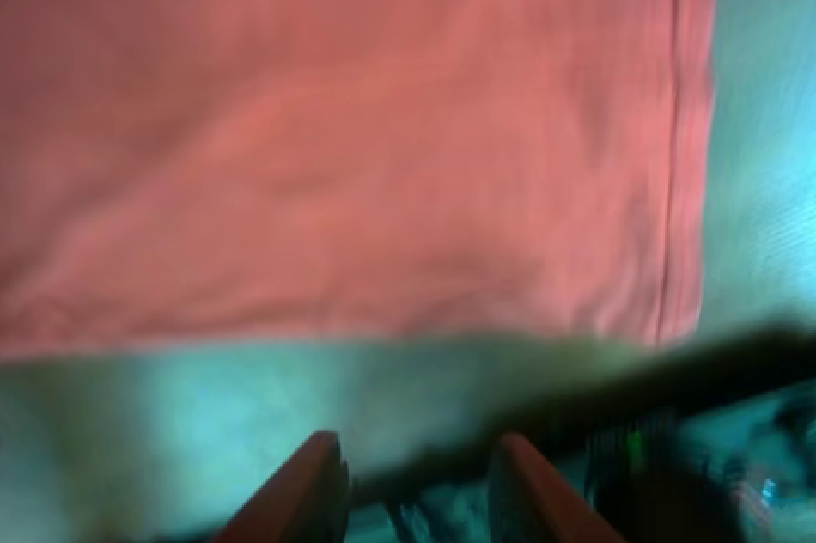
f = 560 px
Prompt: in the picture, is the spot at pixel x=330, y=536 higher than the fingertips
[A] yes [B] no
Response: [B] no

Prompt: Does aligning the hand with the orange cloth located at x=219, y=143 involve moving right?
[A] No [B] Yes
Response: [A] No

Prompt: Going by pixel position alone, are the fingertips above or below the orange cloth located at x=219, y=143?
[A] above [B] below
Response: [B] below

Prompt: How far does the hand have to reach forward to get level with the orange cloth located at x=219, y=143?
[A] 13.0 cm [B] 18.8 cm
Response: [B] 18.8 cm

